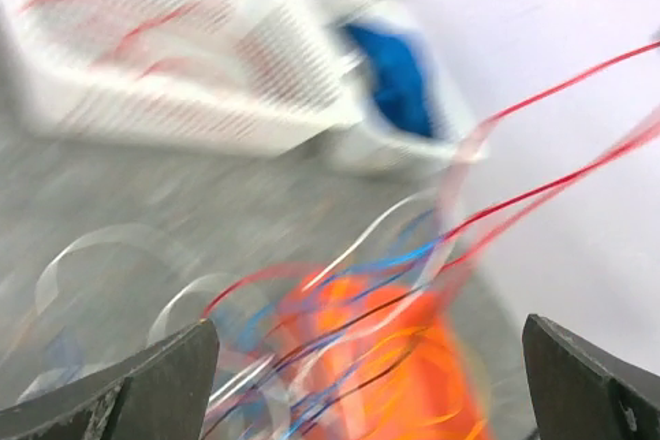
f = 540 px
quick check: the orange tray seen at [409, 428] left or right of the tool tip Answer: right
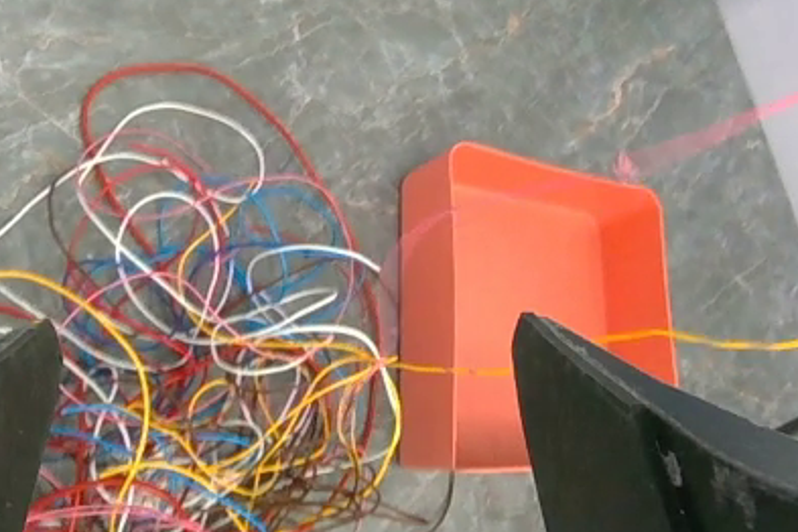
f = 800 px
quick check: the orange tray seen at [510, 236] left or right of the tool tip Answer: right
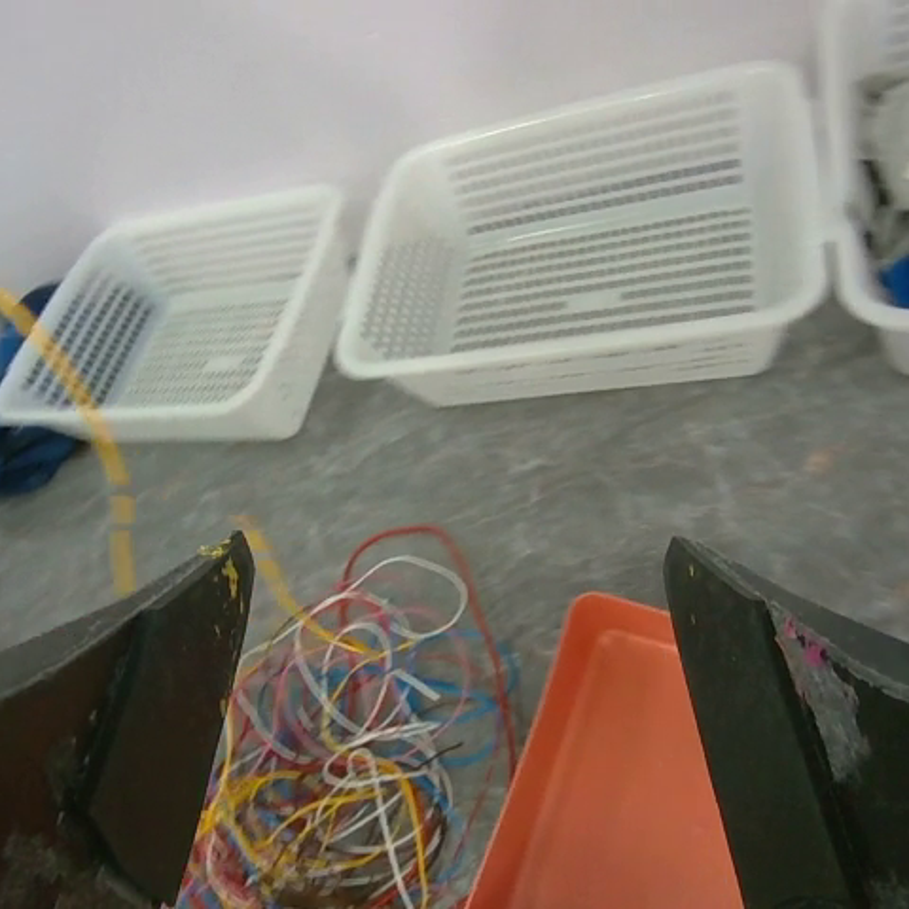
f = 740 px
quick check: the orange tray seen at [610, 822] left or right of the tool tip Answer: right
